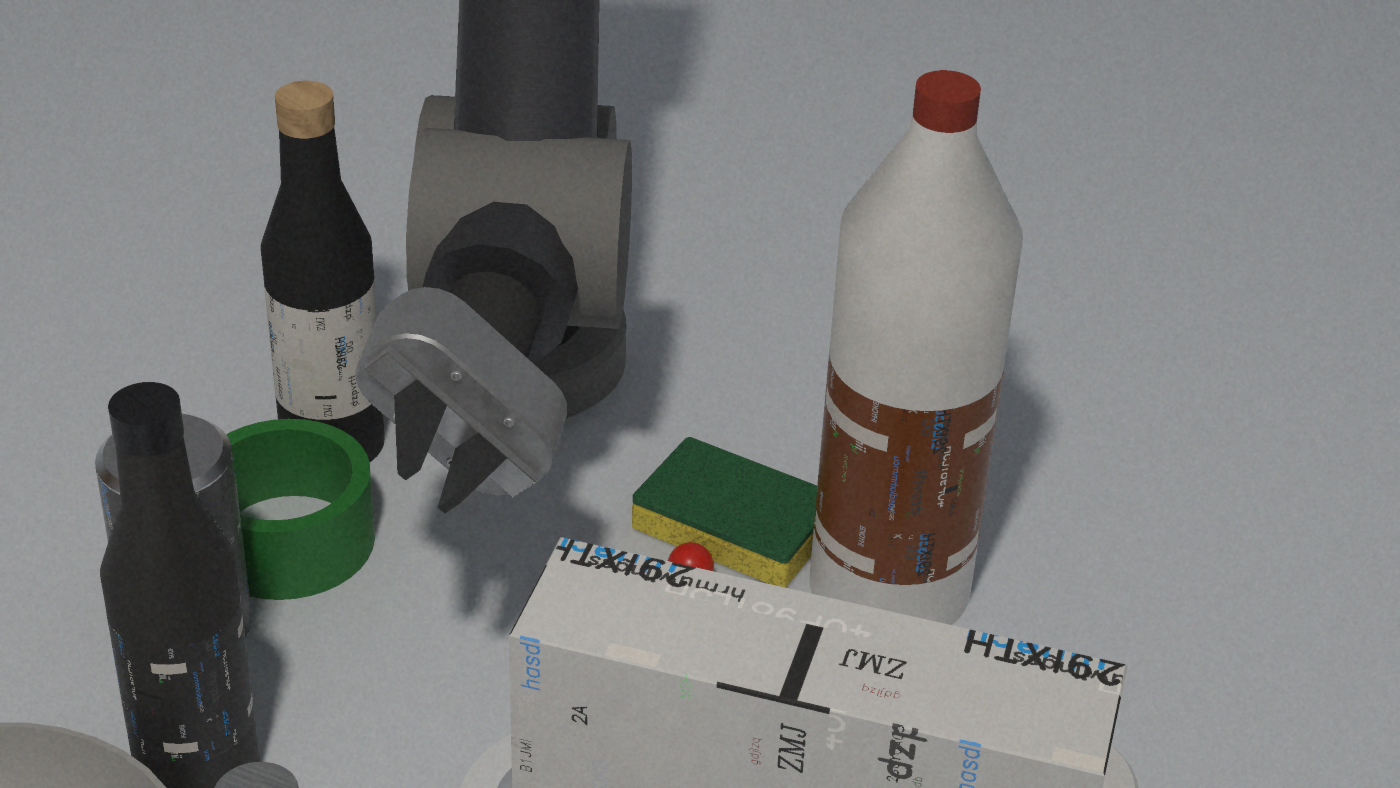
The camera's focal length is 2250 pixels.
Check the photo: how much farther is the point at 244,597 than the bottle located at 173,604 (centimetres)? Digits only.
16.6
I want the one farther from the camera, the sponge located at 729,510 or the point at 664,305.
point at 664,305
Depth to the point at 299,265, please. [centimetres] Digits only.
119.9
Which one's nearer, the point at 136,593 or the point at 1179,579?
point at 136,593
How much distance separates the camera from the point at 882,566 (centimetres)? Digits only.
116.3
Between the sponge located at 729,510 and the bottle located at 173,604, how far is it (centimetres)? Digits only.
34.7
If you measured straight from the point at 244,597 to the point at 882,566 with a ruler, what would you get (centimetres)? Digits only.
32.9
